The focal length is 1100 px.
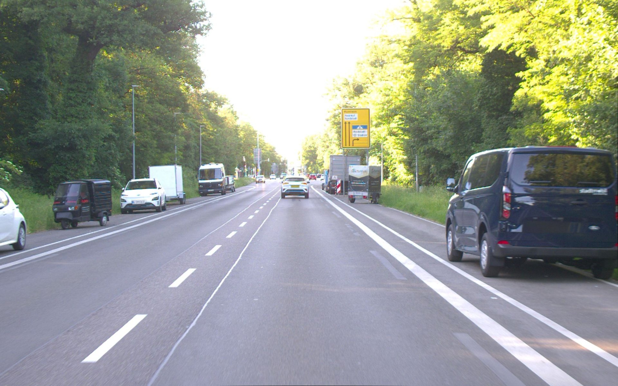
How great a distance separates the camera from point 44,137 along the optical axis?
65690mm

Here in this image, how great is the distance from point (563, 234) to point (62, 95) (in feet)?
191

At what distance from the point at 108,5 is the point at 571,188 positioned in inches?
1772

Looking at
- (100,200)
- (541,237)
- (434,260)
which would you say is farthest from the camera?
(100,200)

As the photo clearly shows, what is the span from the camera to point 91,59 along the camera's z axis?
63460mm

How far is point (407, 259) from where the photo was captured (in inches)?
810

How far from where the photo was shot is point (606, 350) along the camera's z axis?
32.4 ft

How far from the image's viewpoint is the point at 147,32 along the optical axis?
5768cm

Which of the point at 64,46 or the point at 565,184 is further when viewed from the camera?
the point at 64,46

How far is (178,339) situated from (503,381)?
3.39 m

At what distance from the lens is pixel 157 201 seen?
1947 inches

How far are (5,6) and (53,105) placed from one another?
8.73m

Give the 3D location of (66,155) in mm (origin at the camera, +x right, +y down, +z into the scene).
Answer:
(-13876, -1900, 63621)

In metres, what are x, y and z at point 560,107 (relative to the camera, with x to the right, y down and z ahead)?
(9.58, -3.07, 41.67)

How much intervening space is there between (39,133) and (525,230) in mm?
53604

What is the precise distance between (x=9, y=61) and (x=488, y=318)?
57.2 metres

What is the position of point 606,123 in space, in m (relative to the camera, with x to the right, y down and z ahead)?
(8.91, -1.93, 32.77)

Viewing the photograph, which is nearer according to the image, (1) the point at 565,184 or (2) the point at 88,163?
(1) the point at 565,184

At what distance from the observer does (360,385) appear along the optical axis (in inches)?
323

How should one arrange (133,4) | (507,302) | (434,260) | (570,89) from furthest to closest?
(133,4) > (570,89) > (434,260) > (507,302)

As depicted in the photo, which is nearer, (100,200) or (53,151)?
(100,200)

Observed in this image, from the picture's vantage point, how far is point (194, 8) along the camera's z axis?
62.8 meters

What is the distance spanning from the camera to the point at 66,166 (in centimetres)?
6340
